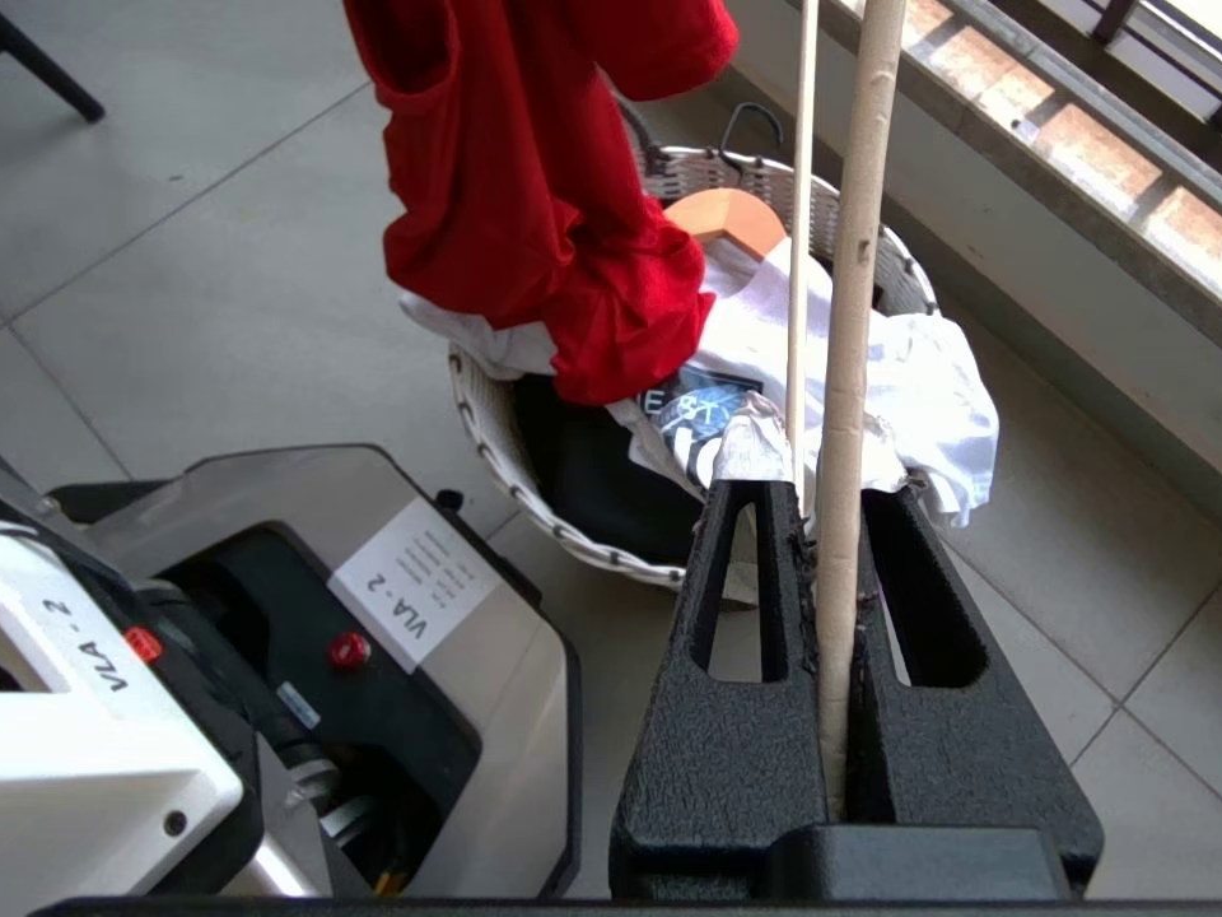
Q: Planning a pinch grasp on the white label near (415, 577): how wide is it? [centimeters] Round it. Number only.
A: 10
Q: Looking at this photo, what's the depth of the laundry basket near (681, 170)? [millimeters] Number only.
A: 679
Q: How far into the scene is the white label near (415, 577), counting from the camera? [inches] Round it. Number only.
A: 25
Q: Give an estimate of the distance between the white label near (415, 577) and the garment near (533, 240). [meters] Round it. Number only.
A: 0.29
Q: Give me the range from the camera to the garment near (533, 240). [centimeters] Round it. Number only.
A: 49
